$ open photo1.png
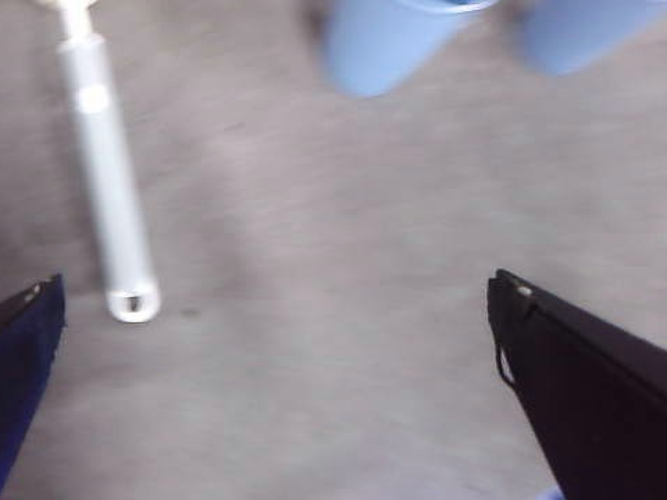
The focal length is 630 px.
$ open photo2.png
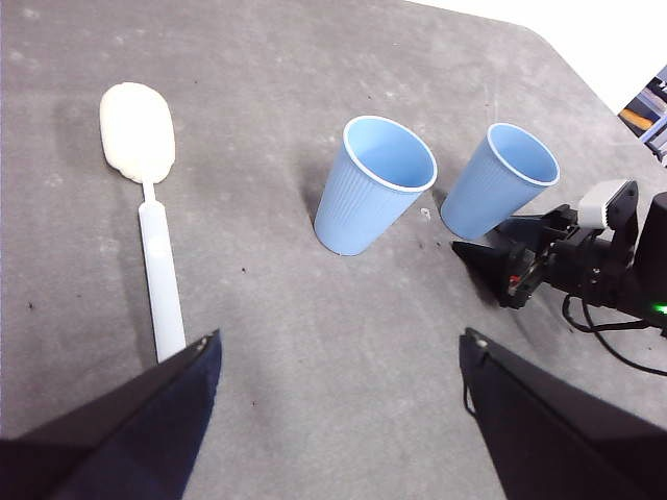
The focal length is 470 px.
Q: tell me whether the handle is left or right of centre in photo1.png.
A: Left
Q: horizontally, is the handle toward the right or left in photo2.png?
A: Left
